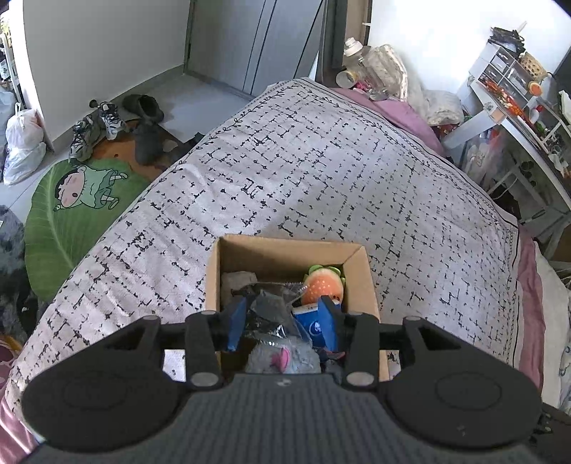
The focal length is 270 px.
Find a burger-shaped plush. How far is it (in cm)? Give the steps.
Pixel: (322, 281)
Opposite edges: (305, 284), (343, 287)
Size in pixels = sqrt((343 - 305)^2 + (287 - 284)^2) = 38 px
Physical size: about 4.4 cm
Depth = focal length * physical size / size in pixels = 270 * 4.4 / 38 = 31.3 cm
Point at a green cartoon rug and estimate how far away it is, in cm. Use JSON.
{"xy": [78, 202], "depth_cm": 77.9}
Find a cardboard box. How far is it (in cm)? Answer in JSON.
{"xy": [276, 260], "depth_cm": 28.9}
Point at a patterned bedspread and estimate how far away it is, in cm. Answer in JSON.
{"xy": [306, 163], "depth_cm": 46.3}
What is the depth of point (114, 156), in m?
0.914
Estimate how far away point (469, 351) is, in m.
0.062
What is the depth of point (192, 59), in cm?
128.4
